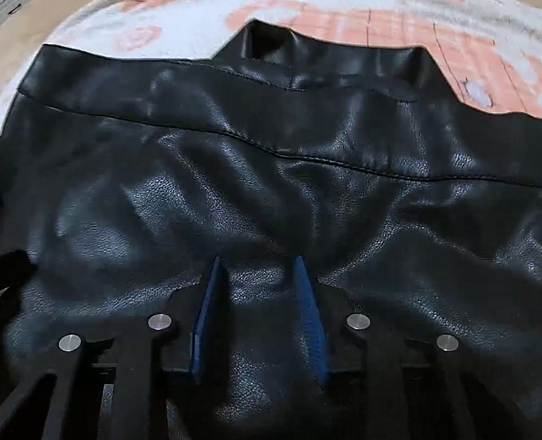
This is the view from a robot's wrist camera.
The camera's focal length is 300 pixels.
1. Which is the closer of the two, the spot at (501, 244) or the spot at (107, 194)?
In the comparison between the spot at (501, 244) and the spot at (107, 194), the closer to the camera is the spot at (501, 244).
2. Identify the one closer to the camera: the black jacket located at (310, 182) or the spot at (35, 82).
Of the black jacket located at (310, 182) and the spot at (35, 82), nearest the camera position is the black jacket located at (310, 182).
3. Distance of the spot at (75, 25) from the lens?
The spot at (75, 25) lies at roughly 33.0 cm from the camera.
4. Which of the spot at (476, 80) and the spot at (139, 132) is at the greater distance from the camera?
Of the spot at (476, 80) and the spot at (139, 132), the more remote from the camera is the spot at (476, 80).
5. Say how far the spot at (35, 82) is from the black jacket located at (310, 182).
The spot at (35, 82) and the black jacket located at (310, 182) are 20.4 cm apart.
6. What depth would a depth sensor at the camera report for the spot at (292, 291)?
From where the picture was taken, the spot at (292, 291) is about 11.3 cm away.
